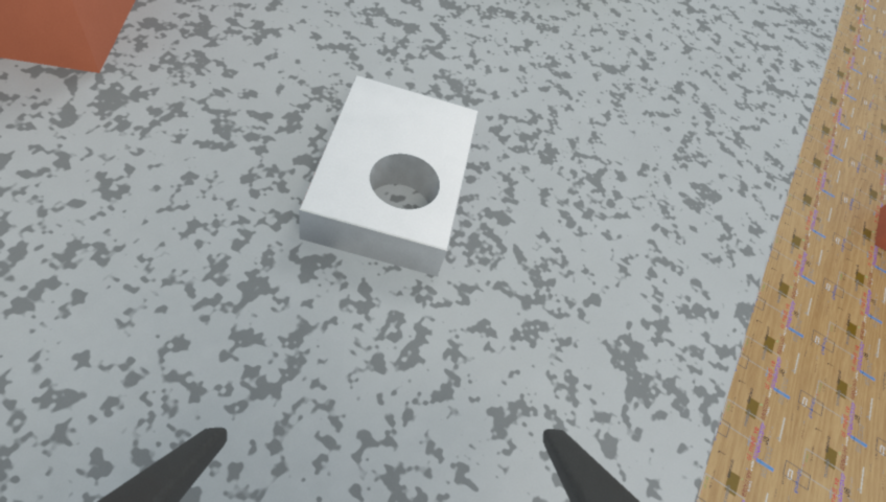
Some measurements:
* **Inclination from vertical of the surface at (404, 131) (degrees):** 90°
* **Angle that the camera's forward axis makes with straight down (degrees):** 34°
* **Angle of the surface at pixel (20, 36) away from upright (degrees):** 0°
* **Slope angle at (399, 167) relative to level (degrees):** 90°
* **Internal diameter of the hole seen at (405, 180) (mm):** 30 mm
